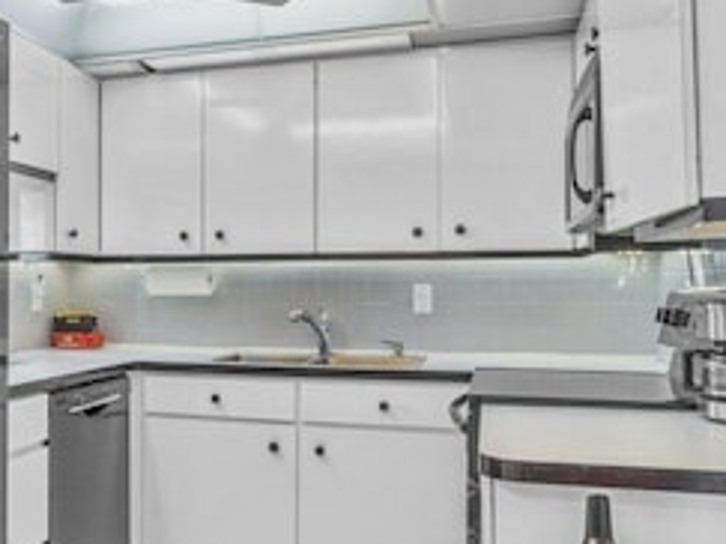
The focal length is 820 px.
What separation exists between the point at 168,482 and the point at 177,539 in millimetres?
227

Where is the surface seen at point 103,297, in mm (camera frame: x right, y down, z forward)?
(-1295, 127, 3874)

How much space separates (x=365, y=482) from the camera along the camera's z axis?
3064 mm

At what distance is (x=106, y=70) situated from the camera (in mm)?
3516

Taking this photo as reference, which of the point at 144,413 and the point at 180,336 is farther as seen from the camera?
the point at 180,336

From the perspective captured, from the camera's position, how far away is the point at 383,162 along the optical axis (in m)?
3.48

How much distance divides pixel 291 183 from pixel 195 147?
47 cm

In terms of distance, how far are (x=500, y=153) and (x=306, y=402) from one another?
1.25 m

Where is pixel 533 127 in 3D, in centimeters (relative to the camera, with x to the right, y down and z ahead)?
(63, -56, 342)

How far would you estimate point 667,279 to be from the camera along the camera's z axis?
334 centimetres

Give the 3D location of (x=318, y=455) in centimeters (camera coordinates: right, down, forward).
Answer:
(-19, 69, 308)

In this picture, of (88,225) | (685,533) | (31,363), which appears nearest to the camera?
(685,533)

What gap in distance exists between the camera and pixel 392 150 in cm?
348

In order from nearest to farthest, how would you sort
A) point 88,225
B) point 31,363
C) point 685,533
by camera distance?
point 685,533 → point 31,363 → point 88,225

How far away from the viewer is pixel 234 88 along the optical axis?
140 inches

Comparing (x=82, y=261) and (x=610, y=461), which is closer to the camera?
(x=610, y=461)

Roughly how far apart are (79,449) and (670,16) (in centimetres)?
220

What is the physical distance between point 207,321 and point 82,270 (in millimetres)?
690

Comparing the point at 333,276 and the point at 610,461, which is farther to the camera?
the point at 333,276

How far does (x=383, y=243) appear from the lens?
3.46 metres

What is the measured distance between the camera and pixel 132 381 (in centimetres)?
317

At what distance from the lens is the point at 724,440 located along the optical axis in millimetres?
1723

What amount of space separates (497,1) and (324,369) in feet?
4.66
